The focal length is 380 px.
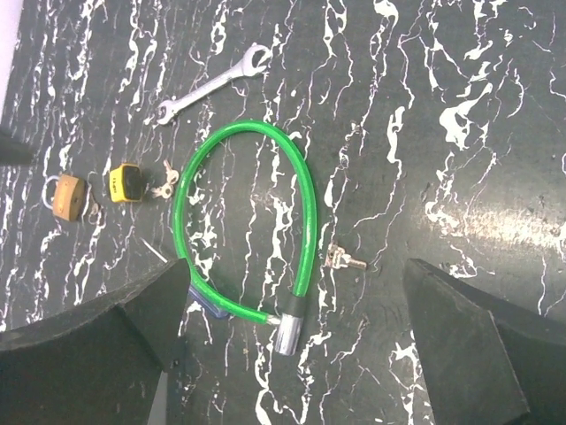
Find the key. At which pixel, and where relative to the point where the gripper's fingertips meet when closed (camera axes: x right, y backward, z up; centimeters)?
[171,177], offset (-14.2, -35.0, 6.4)

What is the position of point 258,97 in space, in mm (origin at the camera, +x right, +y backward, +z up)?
(-27, -441, 131)

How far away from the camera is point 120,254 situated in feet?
1.768

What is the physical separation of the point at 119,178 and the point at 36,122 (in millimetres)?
330

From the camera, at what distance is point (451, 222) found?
313mm

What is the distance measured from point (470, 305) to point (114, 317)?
86 millimetres

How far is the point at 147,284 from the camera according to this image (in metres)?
0.114

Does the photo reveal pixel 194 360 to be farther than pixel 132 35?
No

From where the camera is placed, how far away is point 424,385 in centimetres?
30.9

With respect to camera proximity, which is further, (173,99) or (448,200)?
(173,99)

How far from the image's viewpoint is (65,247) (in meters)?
0.615

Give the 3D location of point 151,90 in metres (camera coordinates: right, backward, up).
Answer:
(-0.183, -0.547, 0.171)

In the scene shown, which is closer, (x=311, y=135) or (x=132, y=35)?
(x=311, y=135)

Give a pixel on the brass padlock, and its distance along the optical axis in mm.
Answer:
(67,197), 596 mm

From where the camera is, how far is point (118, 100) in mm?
587

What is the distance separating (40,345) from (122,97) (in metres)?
0.580

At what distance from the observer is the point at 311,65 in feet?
1.337

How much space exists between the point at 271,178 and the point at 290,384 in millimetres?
212

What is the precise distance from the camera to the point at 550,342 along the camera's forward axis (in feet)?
0.203
